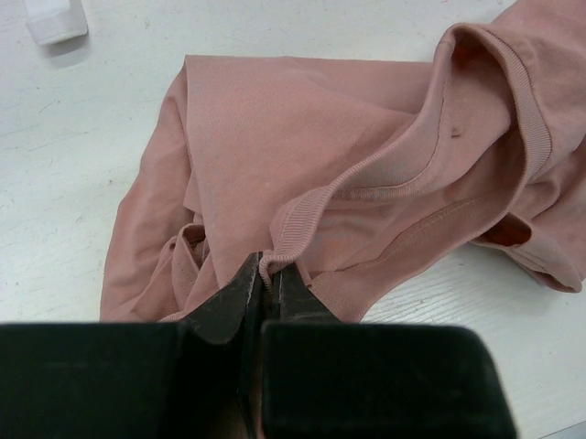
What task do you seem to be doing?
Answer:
Handling or folding a garment
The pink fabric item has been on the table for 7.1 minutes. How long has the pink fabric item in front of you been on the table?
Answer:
7.1 minutes
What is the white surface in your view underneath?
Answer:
A crumpled pink garment
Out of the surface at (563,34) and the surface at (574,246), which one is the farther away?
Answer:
surface at (574,246)
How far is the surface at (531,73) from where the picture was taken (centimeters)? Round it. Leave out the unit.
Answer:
16
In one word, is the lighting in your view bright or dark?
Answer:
Bright
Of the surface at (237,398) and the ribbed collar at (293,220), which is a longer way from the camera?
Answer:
ribbed collar at (293,220)
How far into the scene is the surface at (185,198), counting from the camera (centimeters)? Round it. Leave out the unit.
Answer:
21
